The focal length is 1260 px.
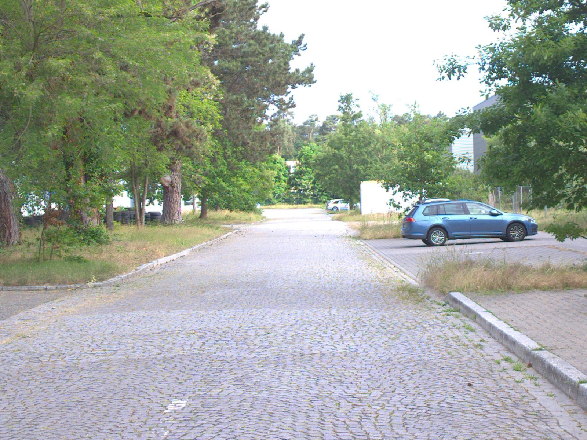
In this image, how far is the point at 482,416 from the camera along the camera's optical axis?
920 cm

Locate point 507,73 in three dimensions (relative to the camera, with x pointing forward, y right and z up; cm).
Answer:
(2066, 354, 240)

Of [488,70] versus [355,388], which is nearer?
[355,388]

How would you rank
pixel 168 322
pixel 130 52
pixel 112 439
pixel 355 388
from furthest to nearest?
pixel 130 52 → pixel 168 322 → pixel 355 388 → pixel 112 439

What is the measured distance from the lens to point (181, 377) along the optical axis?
36.1 ft

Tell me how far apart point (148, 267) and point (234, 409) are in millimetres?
20639

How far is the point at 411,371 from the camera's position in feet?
37.4

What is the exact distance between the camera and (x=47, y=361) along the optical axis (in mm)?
12655

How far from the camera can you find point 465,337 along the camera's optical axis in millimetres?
14315

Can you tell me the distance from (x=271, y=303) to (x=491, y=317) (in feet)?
13.9

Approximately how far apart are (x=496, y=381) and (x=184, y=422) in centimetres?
336

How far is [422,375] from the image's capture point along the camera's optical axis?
440 inches

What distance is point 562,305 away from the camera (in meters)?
16.2

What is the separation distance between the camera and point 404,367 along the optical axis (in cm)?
1181

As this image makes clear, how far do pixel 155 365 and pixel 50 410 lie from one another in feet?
8.23

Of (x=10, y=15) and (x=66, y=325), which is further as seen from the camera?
(x=10, y=15)

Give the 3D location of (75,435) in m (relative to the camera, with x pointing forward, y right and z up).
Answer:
(8.36, -1.44, -1.42)

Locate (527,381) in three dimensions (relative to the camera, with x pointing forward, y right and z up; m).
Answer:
(11.10, 2.07, -1.42)

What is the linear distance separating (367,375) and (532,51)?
30.9ft

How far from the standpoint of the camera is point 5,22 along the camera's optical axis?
25.6m

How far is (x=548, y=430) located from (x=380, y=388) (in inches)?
76.5

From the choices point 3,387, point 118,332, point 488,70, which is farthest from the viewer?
point 488,70
